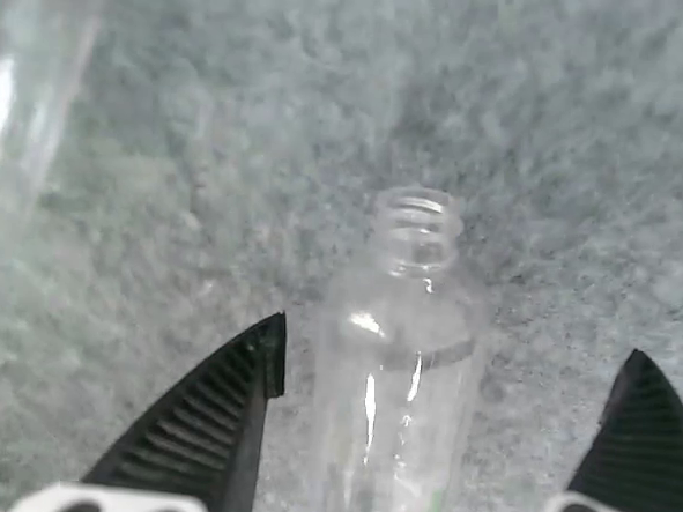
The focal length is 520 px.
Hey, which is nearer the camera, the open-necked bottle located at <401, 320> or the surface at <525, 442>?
open-necked bottle located at <401, 320>
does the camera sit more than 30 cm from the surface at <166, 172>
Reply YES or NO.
NO
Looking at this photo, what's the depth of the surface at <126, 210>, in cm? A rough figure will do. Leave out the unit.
14
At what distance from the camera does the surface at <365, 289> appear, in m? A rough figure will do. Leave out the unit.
0.13
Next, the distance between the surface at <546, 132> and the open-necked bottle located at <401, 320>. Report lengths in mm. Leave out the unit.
58
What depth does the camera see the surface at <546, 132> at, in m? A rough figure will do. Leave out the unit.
0.12
